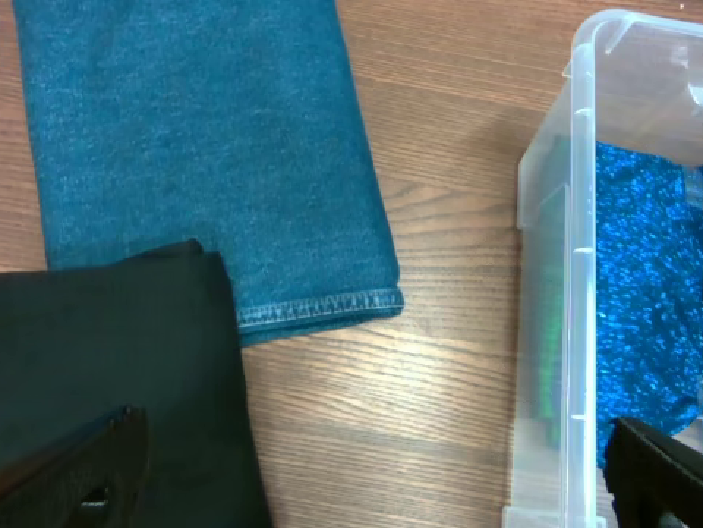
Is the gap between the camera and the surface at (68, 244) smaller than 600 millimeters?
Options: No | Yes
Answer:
Yes
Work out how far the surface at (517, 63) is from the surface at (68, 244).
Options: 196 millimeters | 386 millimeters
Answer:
386 millimeters
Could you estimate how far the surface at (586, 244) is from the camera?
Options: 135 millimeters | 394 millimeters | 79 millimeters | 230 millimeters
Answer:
230 millimeters
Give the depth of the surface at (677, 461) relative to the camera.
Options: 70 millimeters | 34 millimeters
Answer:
70 millimeters
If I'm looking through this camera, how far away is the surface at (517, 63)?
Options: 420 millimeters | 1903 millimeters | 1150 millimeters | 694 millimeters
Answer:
420 millimeters
